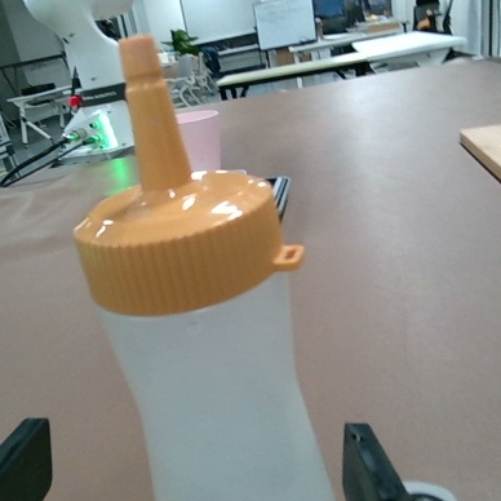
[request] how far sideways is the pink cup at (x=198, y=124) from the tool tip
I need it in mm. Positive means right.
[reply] -25
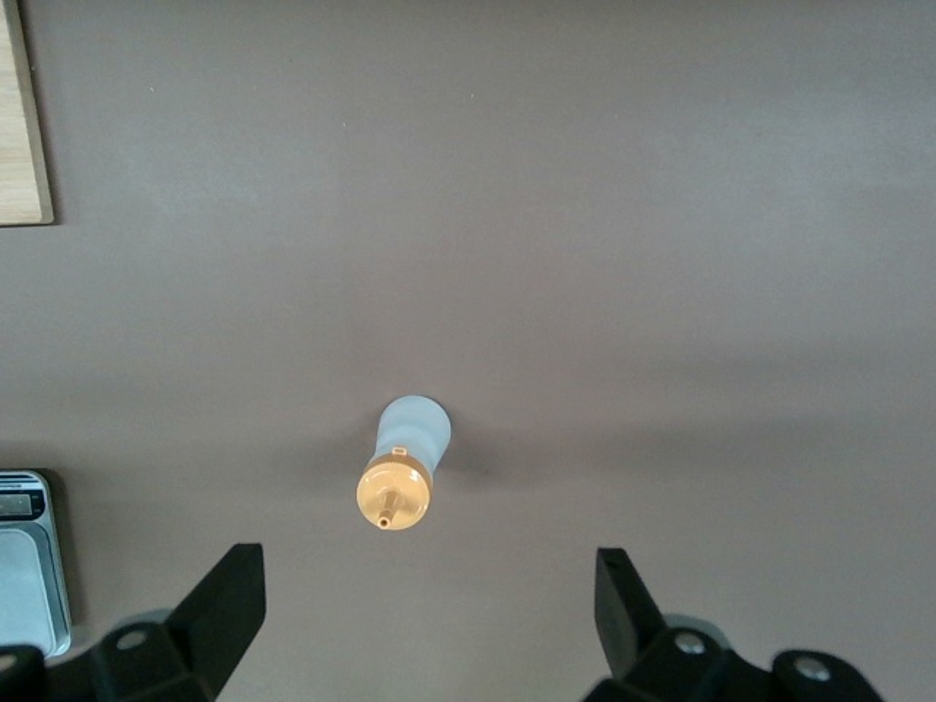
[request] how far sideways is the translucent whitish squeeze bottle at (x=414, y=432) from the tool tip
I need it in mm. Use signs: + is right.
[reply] -34
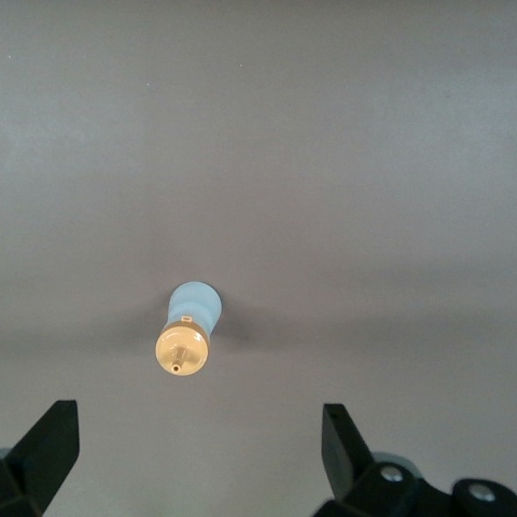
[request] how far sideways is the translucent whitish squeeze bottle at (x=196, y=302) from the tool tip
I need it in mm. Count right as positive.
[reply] -27
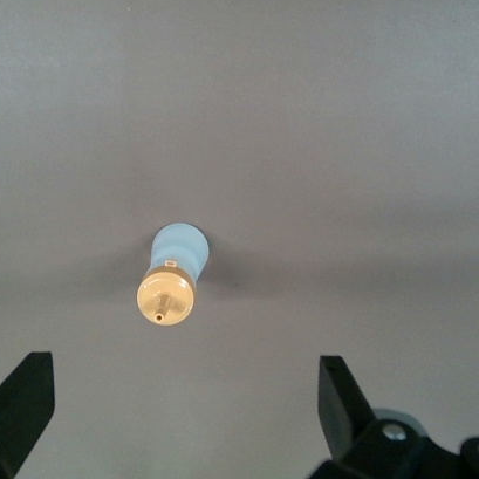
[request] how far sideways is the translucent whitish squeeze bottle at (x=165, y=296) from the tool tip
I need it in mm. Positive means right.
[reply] -36
